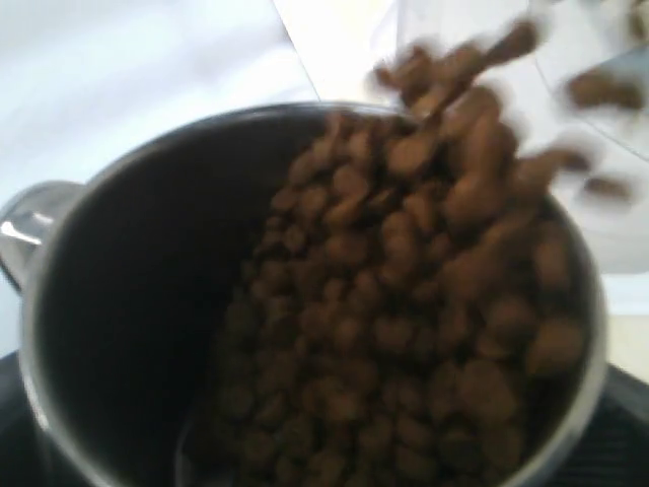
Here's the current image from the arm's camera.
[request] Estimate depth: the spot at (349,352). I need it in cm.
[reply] Around 8.7 centimeters
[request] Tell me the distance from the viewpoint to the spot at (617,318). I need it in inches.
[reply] Around 12.6 inches
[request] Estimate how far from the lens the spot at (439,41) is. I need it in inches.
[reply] Around 13.9 inches
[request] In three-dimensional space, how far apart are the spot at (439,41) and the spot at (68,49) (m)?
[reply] Around 0.374 meters
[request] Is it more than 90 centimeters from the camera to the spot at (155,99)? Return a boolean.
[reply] False
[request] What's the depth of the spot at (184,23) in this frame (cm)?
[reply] Around 54.6 centimeters
